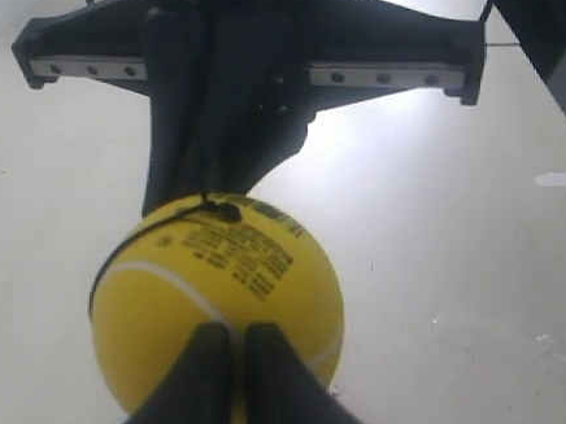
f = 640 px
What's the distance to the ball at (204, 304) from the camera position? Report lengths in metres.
0.117

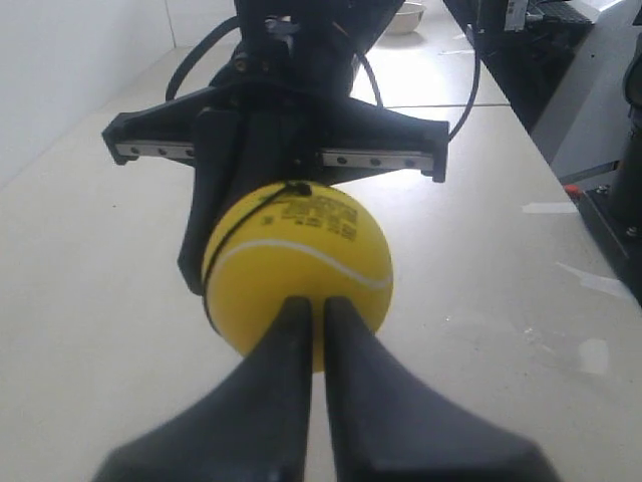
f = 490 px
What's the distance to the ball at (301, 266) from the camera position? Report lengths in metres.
0.123

